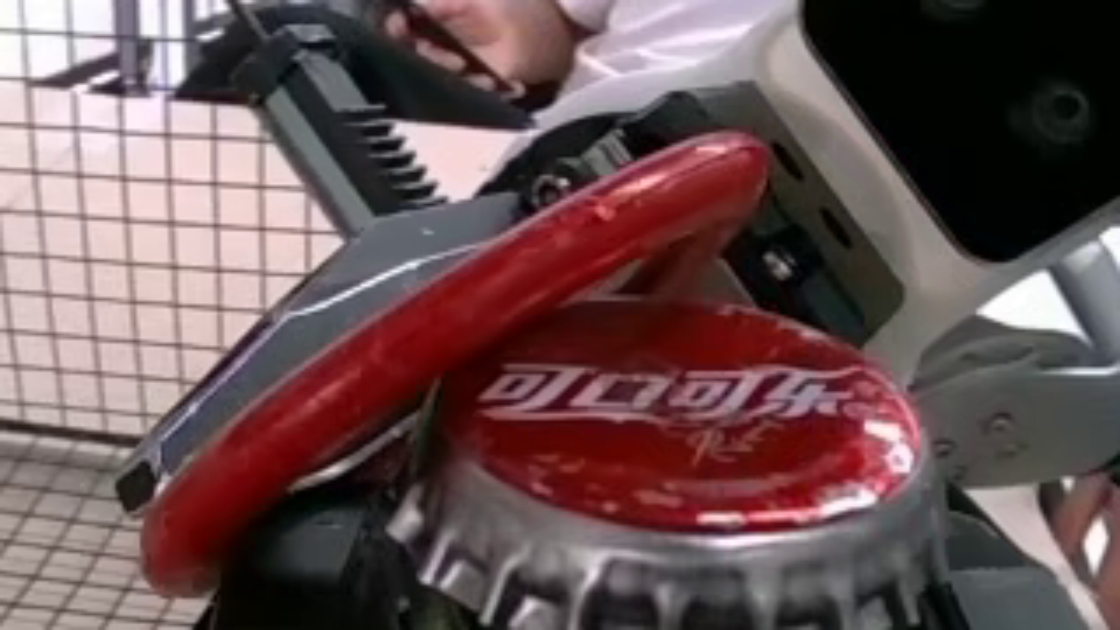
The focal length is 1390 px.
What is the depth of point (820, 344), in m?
0.08
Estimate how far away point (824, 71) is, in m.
0.14
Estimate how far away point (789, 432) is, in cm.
7.2
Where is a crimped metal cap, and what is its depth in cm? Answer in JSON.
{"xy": [677, 488], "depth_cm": 6.7}
